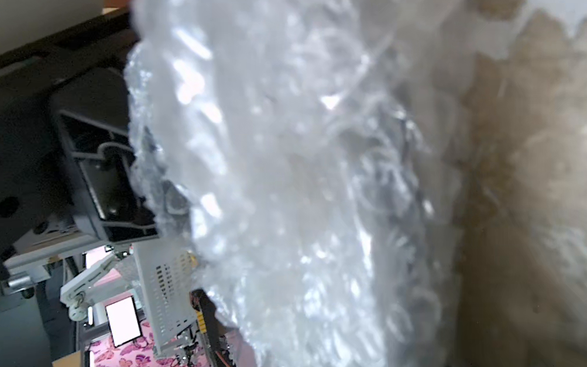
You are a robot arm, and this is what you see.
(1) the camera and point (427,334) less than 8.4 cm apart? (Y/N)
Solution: Y
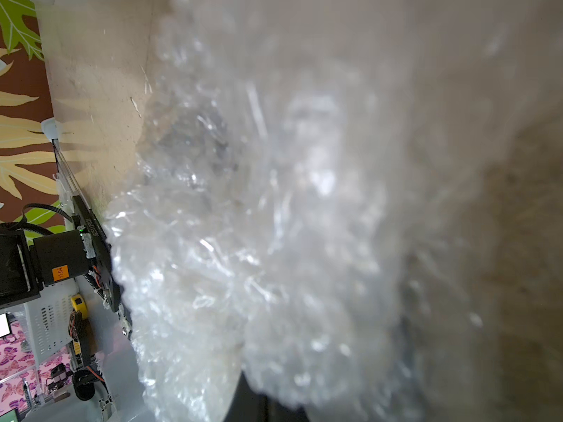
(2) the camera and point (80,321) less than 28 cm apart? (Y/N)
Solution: N
